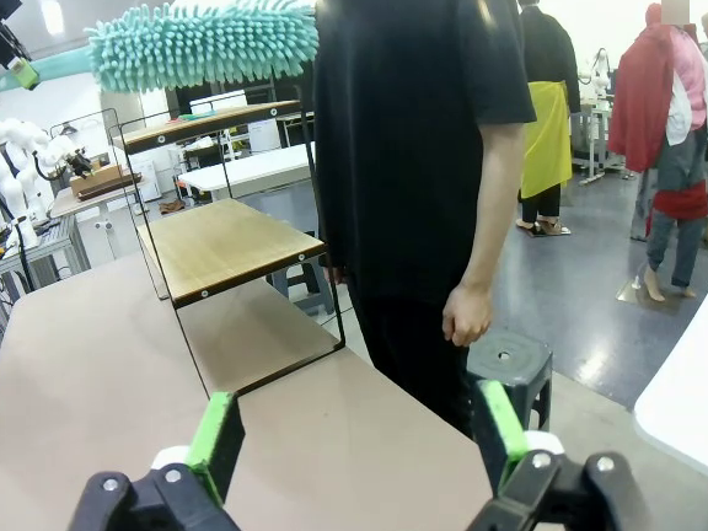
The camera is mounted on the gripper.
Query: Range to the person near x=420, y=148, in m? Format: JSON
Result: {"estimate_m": 0.627}
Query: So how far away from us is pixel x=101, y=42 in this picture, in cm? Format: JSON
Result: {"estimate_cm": 40.2}
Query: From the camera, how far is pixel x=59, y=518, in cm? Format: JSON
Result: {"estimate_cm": 36.0}
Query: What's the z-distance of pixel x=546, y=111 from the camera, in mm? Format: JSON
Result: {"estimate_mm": 2304}
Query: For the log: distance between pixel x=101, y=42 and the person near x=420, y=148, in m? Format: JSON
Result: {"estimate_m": 0.454}
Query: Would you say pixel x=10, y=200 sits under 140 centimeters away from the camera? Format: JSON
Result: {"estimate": false}
